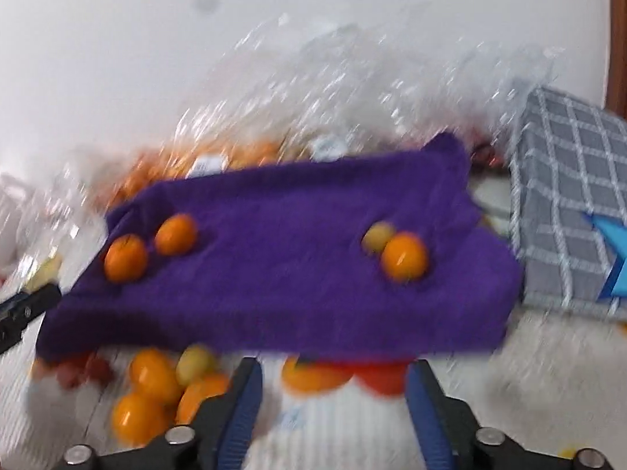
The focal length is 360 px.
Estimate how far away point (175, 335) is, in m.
0.227
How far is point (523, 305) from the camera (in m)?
0.231
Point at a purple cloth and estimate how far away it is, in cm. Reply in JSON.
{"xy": [279, 273], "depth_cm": 28.5}
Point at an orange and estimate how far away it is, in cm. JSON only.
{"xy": [128, 257], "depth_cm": 28.4}
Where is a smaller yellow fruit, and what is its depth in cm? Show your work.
Pixel: (382, 231)
Edges: (366, 252), (388, 222)
Apparent span = √((388 - 366)² + (252 - 222)²) = 37 px
Physical span ≈ 2.9 cm
Distance = focal length · physical span / apparent span = 360 · 2.9 / 37 = 28.2 cm
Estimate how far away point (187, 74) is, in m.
0.438
